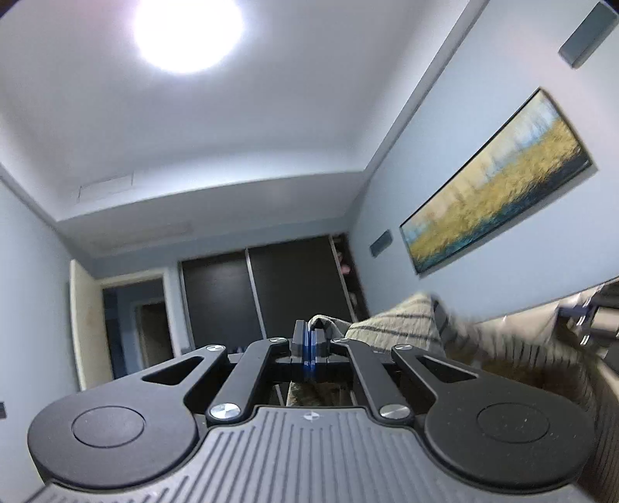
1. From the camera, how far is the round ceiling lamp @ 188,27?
0.85m
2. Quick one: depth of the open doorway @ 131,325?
2.47m
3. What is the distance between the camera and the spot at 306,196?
2.16m
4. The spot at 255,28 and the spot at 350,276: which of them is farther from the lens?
The spot at 350,276
